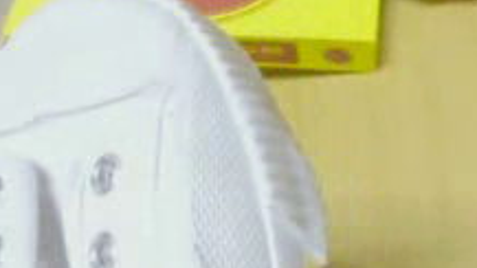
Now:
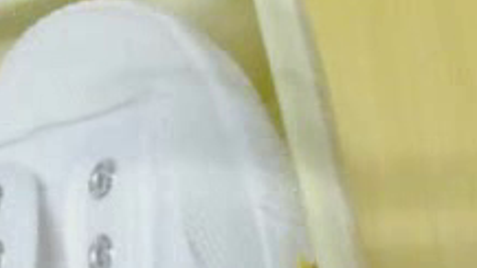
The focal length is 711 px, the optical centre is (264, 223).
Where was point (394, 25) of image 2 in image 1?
[393, 155]
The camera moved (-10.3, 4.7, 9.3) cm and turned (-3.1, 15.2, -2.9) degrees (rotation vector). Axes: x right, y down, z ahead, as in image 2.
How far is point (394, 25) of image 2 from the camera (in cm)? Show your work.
In image 1: (393, 155)
Lens distortion: too large to triangulate
Depth by eye: about 35.8 cm
